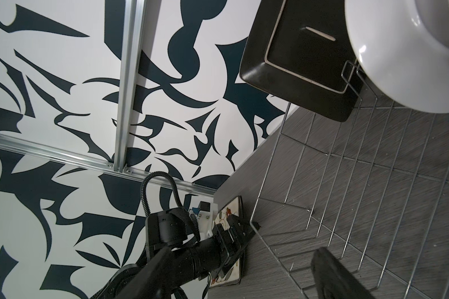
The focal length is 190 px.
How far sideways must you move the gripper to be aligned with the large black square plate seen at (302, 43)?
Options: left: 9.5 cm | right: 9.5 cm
right: 9.5 cm
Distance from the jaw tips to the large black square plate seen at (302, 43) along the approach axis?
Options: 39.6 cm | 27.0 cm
27.0 cm
